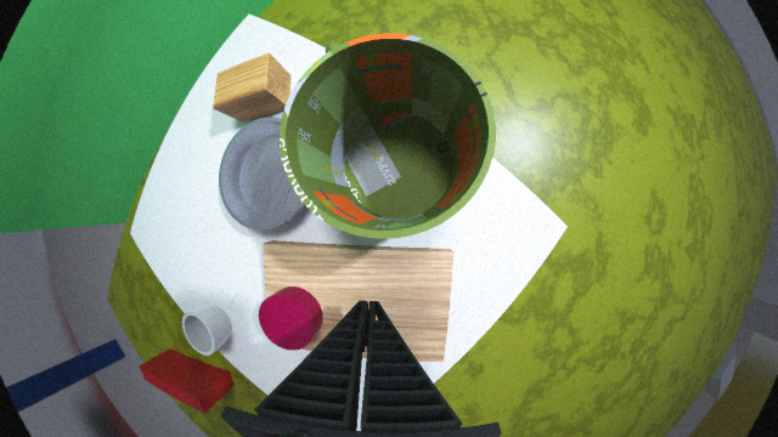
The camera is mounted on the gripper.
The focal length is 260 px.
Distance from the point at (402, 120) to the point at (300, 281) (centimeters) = 15
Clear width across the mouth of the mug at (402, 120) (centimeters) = 9
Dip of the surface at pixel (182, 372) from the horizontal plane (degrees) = 90
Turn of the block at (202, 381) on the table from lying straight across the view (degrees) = 2
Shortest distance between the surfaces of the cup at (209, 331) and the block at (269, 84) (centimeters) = 19
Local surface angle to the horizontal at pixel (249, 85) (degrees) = 1
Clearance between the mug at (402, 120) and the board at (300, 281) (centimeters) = 2
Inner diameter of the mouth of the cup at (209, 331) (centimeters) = 4
